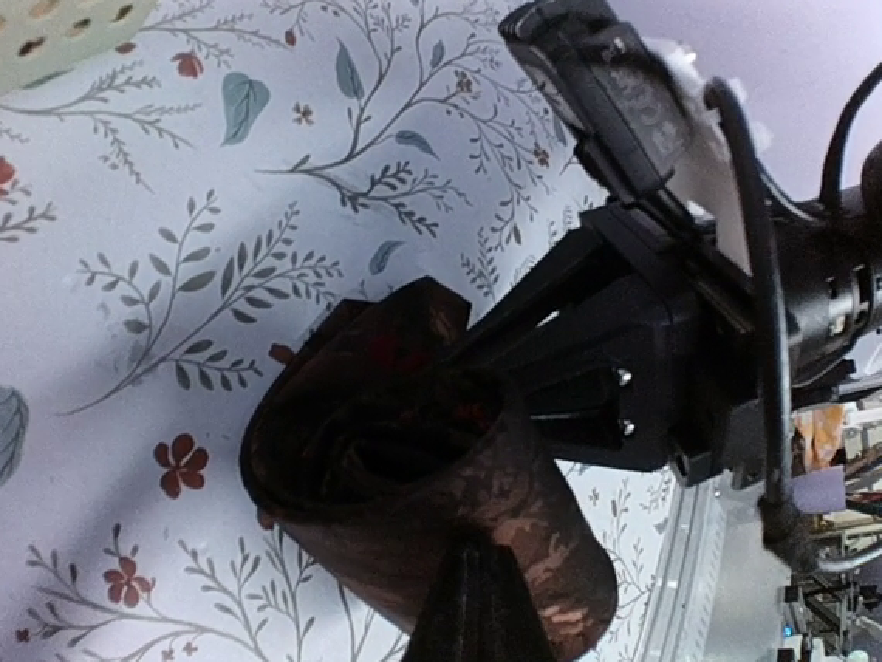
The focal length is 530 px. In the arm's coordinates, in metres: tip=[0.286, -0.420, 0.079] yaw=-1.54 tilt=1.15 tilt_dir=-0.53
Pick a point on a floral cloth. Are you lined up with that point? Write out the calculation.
Floral cloth: pixel (319, 132)
Where the gripper would land if it went straight down: (286, 544)
Error right in the picture ≈ -0.009 m, after correcting for the viewing angle (in raw pixels, the point is right of the landing spot)
Error up in the picture ≈ 0.147 m
Picture right, in the arm's axes = (cos(yaw), sin(yaw)) = (cos(-1.54), sin(-1.54)) = (0.031, -1.000)
Picture up, in the arm's axes = (-sin(yaw), cos(yaw)) = (1.000, 0.031)
Move = error right × picture right + error up × picture up = -0.009 × (0.031, -1.000) + 0.147 × (1.000, 0.031) = (0.147, 0.014) m
Target = tip + move = (0.286, -0.420) + (0.147, 0.014) = (0.433, -0.406) m
Length of the move = √(0.147² + 0.014²) = 0.148 m
Lined up (within 0.02 m)? 0.148 ≥ 0.02, so no
